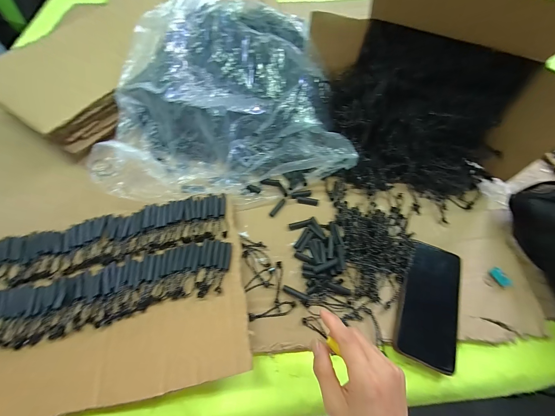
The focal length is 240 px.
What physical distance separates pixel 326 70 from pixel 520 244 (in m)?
0.43

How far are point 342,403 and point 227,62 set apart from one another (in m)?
0.52

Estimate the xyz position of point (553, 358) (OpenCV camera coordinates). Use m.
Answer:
(0.364, 0.199, 0.312)

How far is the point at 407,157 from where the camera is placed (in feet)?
1.32

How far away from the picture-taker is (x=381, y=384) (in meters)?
0.20

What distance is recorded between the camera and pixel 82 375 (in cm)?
27.7

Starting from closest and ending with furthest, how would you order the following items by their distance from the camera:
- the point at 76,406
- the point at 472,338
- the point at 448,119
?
the point at 76,406
the point at 472,338
the point at 448,119

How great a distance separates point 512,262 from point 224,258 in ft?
1.44

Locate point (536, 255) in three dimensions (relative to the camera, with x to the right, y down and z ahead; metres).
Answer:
(0.392, 0.071, 0.358)

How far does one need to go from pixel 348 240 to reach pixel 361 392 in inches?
8.02

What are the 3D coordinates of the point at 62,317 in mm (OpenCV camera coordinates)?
(-275, 140, 302)

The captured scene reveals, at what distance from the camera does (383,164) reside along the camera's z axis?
1.383 ft

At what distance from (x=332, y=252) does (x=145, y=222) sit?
282 mm

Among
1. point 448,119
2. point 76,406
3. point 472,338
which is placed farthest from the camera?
point 448,119

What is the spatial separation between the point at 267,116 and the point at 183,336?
0.34 metres

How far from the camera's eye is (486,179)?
0.44 metres

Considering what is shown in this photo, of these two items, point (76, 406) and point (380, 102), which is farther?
point (380, 102)

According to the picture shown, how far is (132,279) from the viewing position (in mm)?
323

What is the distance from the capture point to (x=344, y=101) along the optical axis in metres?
0.42

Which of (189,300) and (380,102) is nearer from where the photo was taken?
(189,300)

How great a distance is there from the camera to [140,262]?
13.18 inches

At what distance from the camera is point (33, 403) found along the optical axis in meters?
0.27

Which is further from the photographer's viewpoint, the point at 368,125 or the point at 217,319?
the point at 368,125
